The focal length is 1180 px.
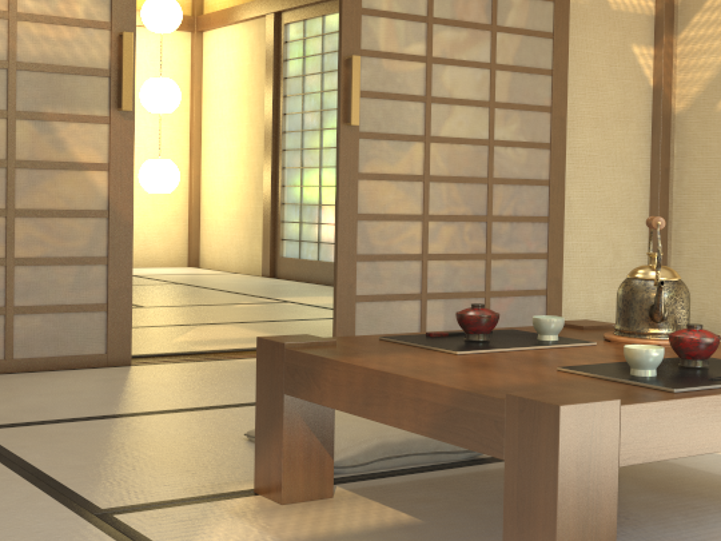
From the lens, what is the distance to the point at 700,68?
20.2ft

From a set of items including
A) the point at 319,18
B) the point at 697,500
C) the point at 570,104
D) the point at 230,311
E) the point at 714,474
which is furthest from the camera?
the point at 319,18

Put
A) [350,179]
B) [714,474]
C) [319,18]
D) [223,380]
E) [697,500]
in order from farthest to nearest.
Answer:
[319,18], [350,179], [223,380], [714,474], [697,500]

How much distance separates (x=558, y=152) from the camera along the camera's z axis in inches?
229

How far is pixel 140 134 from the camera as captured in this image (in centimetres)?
1101

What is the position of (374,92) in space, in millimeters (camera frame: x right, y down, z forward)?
(63, -786, 5222)

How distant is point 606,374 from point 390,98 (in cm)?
325

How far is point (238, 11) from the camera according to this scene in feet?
34.2

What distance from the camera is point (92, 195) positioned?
4.57m

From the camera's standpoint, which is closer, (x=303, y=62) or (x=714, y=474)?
(x=714, y=474)

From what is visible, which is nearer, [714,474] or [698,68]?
[714,474]

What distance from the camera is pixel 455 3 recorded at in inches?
214

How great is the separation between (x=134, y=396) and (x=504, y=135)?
2.46 meters

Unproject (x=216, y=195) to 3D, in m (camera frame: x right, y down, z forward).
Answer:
(-1.32, -0.69, 10.98)

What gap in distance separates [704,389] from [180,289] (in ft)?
22.1

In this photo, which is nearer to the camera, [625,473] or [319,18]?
[625,473]

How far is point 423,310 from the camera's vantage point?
17.8 ft

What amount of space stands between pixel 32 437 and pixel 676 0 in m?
4.39

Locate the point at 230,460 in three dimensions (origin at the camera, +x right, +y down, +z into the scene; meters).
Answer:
(-0.33, 0.48, 3.00)

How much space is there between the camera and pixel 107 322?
462cm

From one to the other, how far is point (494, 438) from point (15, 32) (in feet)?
10.0

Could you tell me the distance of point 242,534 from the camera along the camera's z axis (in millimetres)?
2337

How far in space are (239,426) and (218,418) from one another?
0.14m
